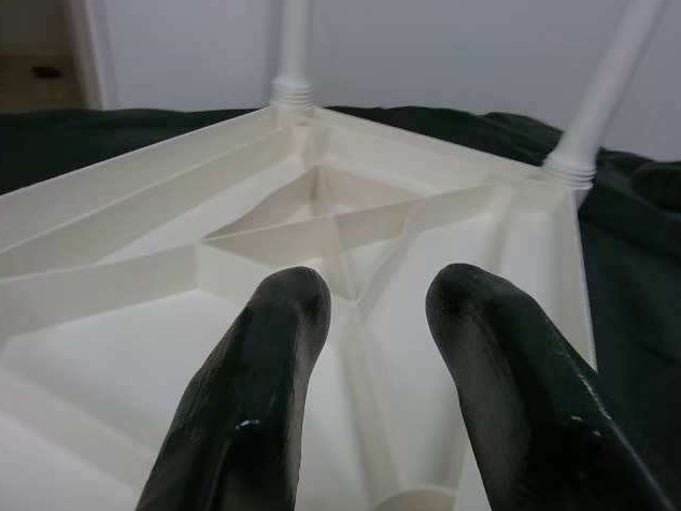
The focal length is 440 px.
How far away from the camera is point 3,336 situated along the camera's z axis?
19.1cm

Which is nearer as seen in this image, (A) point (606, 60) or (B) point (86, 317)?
(B) point (86, 317)

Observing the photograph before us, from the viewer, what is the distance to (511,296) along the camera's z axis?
0.256 ft

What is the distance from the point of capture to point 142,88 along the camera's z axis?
483 mm

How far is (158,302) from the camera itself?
0.233 m

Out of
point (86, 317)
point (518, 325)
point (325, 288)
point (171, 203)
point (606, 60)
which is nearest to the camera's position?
point (518, 325)

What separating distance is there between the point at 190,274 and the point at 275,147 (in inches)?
9.21

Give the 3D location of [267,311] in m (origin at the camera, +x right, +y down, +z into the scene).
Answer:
(-0.013, 0.009, 0.074)

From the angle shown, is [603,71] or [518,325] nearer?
[518,325]

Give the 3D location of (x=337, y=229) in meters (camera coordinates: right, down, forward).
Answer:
(-0.002, -0.017, 0.287)

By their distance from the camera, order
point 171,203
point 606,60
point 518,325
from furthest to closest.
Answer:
point 606,60 → point 171,203 → point 518,325

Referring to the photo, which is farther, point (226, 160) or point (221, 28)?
point (221, 28)

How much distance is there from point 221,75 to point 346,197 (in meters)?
0.242

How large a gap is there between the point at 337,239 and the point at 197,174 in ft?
0.411

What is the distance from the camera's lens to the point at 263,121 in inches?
18.07

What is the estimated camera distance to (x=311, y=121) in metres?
0.488

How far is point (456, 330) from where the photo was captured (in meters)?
0.085

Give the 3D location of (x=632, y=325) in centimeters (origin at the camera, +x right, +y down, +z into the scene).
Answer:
(20.5, 4.9, 30.3)

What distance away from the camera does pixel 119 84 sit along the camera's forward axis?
47.2 centimetres

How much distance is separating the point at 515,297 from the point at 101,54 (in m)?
0.515

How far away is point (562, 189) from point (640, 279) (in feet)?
0.326

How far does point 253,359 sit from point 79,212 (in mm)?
225

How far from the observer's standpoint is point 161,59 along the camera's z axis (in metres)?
0.476
